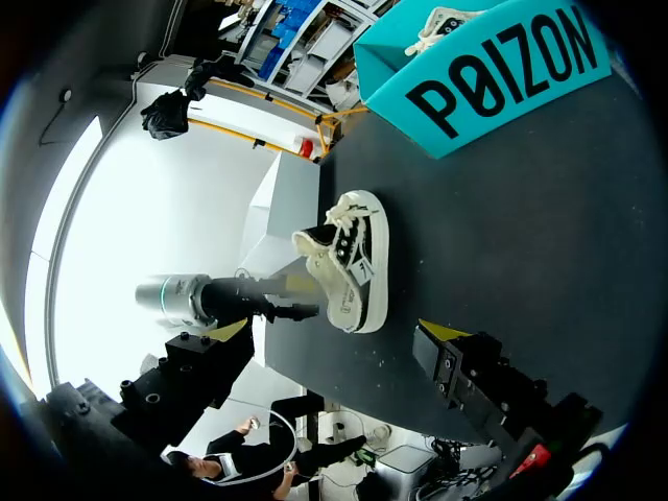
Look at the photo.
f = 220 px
What depth would a depth sensor at the camera report for the spot at pixel (459, 236)?
(A) 3.0 inches (B) 5.5 inches (C) 18.3 inches (D) 10.0 inches
D
Out of the spot at pixel (403, 177) and the spot at pixel (189, 299), which one is the farther away?
(A) the spot at pixel (403, 177) (B) the spot at pixel (189, 299)
A
Find the distance between the spot at pixel (328, 141) and the camera.
(A) 89.0 inches (B) 56.9 inches
A
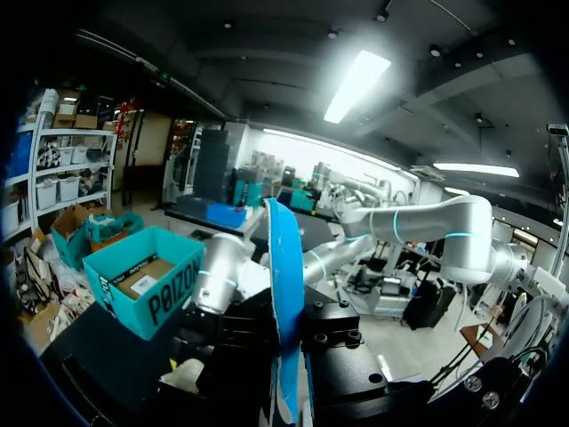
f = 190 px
What depth would a depth sensor at the camera report for the spot at pixel (357, 83)?
(A) 138.7 inches (B) 93.4 inches (C) 62.9 inches
C
Out of the spot at pixel (176, 205) and the spot at pixel (165, 324), which one is the farther away?
(A) the spot at pixel (165, 324) (B) the spot at pixel (176, 205)
B
Find the distance between the spot at pixel (189, 331) and the camera.
(A) 25.3 inches (B) 35.8 inches (C) 12.7 inches (D) 17.9 inches
C
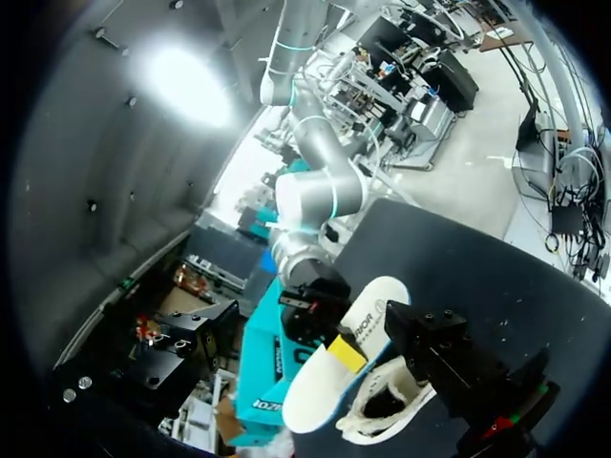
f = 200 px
What depth would a depth sensor at the camera report for the spot at pixel (341, 160)?
(A) 14.8 inches (B) 29.8 inches
A
Out of the spot at pixel (239, 79) and the spot at pixel (405, 184), which one is the farther away?
(A) the spot at pixel (405, 184) (B) the spot at pixel (239, 79)
B
Find the distance between the spot at pixel (142, 236) and the camera.
(A) 115.3 inches (B) 173.2 inches
A
